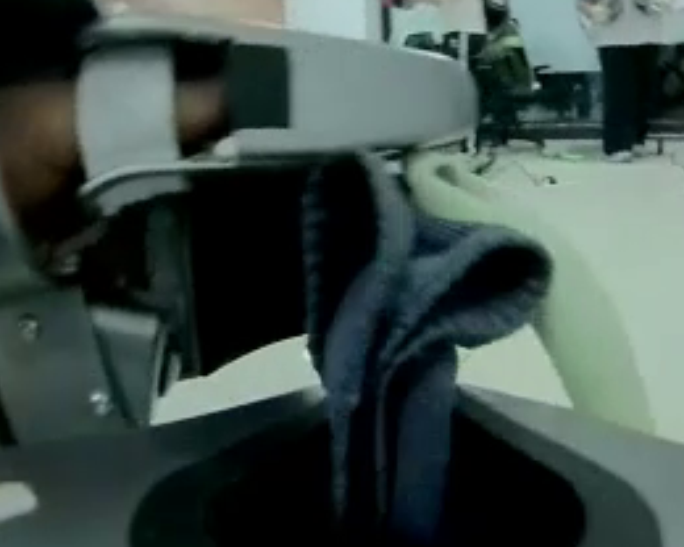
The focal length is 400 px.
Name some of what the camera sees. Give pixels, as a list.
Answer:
- dark blue cloth (403, 298)
- pale green toilet brush (598, 311)

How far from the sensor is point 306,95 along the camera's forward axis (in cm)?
8.6

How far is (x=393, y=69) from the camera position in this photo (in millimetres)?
92

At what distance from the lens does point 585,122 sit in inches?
108.56

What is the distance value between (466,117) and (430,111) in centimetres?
1.4

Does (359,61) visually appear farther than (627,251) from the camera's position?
No

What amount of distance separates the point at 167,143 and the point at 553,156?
2.473 meters

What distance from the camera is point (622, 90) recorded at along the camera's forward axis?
5.943ft

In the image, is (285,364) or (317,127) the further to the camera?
(285,364)

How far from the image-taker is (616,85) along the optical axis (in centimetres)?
182.2

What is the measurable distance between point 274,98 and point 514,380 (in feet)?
1.876

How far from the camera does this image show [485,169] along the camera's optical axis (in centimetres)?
193.9

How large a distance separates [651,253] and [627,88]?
169.9 cm

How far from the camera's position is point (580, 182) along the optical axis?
1.492 metres

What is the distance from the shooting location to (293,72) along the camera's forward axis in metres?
0.084

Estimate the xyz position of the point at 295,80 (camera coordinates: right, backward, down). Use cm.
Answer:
(-1.2, -8.5, -4.4)

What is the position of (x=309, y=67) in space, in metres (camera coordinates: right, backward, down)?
(-0.009, -0.085, -0.047)

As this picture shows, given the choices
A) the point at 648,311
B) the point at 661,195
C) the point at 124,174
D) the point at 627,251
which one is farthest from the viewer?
the point at 661,195
